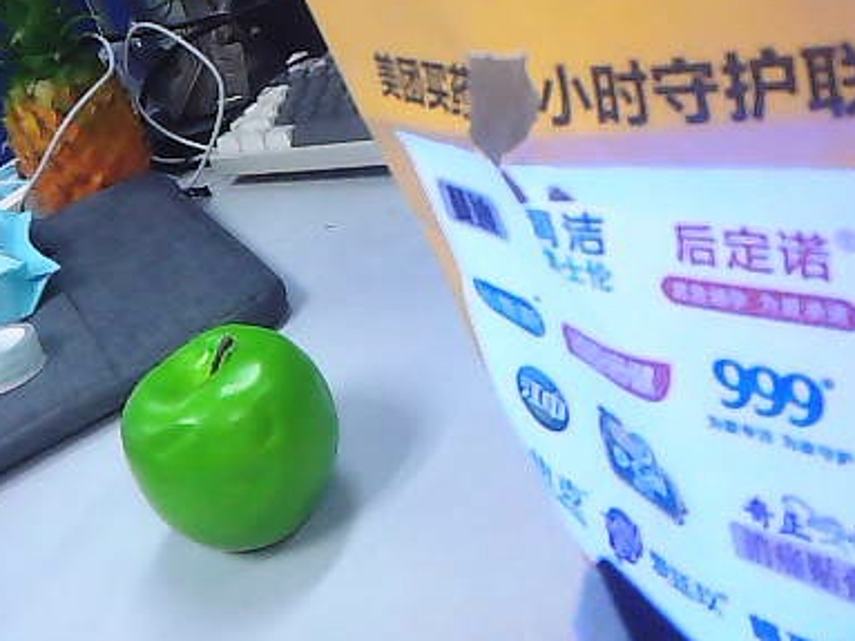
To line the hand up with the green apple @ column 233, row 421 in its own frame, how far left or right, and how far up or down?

1.5 centimetres to the left and 18.0 centimetres down

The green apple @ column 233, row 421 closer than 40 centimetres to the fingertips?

Yes

